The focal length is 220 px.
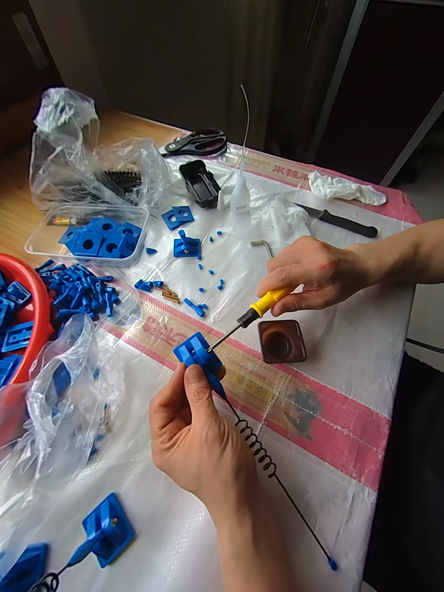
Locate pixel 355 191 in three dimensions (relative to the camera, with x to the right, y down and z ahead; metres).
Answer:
(0.237, -0.187, 0.384)

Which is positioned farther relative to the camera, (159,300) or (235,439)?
(159,300)

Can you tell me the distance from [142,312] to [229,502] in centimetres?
23.7

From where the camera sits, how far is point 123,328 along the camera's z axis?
0.310 meters

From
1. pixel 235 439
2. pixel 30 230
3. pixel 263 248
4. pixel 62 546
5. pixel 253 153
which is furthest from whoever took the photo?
pixel 253 153

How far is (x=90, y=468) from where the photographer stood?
23.8 cm

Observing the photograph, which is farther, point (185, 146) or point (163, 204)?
point (185, 146)

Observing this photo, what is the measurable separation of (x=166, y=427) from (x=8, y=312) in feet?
0.948

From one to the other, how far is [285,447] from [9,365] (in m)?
0.344

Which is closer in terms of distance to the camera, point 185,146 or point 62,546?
point 62,546

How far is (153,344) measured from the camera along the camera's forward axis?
29.5cm

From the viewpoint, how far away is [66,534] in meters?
0.217

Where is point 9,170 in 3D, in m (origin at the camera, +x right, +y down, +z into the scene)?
(-0.474, -0.280, 0.481)

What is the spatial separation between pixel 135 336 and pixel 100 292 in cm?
8.8

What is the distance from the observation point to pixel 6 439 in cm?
22.3

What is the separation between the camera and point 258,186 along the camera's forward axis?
427 mm

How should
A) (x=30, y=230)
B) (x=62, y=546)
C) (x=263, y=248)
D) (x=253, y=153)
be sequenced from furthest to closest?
(x=253, y=153)
(x=30, y=230)
(x=263, y=248)
(x=62, y=546)

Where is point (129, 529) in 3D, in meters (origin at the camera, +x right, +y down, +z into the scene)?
(-0.091, 0.231, 0.213)

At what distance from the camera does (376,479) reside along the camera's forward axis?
0.226 metres

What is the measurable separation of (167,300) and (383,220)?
0.403 meters

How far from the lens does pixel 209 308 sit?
0.317 metres

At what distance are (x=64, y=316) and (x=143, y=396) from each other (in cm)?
15.9

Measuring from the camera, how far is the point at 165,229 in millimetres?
388
